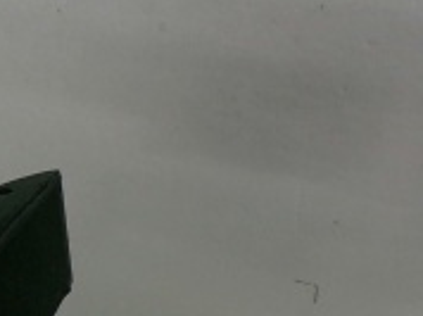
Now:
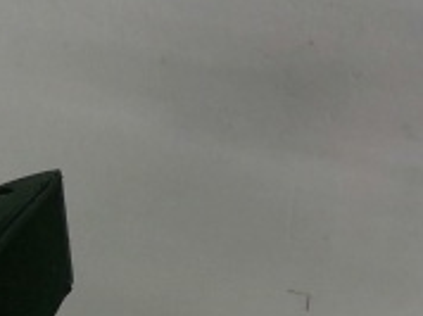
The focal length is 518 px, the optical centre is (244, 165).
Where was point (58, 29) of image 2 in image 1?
out of view
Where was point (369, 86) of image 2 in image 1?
[387, 58]
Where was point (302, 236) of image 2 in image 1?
[312, 222]
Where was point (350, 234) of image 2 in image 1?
[364, 220]
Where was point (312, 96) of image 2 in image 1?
[324, 68]
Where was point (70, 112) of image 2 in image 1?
[64, 86]
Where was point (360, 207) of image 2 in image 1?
[375, 192]
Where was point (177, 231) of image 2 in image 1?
[176, 216]
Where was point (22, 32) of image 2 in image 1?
out of view
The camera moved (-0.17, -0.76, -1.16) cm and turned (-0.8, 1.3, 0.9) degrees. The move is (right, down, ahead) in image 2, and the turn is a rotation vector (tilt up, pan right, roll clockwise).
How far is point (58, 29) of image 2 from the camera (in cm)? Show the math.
Match in image 1: out of view, so can't triangulate
Estimated depth ≈ 14.7 cm
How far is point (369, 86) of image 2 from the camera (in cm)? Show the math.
Match in image 1: (387, 58)
Lens distortion: small
Without the rotation = (387, 58) rotated by (0.8, -1.3, -0.9) degrees = (373, 49)
Shift in y = 49 − 86 = -37 px
Pixels from centre = 49 − 165 = -116 px
Depth = (focal length × move down − pixels from centre × move ahead) ÷ shift = (518 × (-0.76) − (-116) × (-1.16)) ÷ (-37) = (-393.68 − 134.56) ÷ (-37) = -528.24 ÷ (-37) = 14.3 cm
